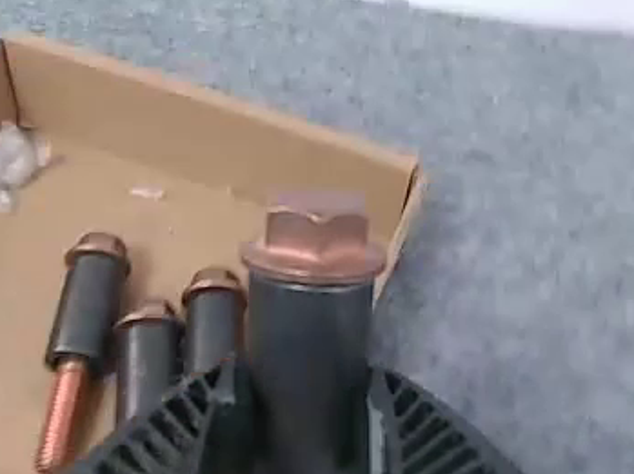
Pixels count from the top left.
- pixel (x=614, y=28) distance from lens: 36.4 centimeters
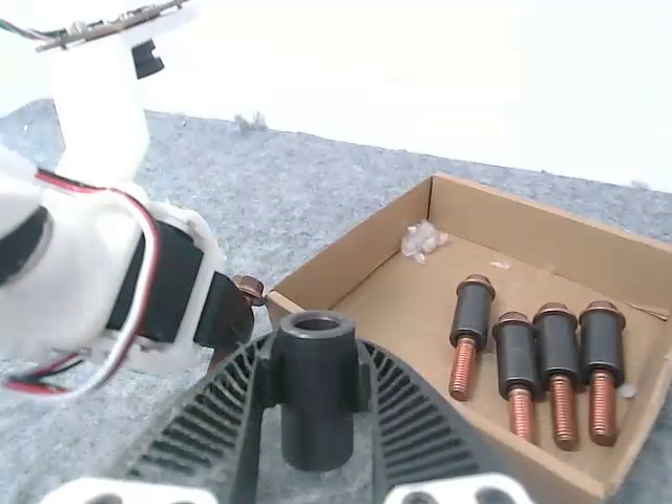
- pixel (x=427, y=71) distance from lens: 37.3 centimeters
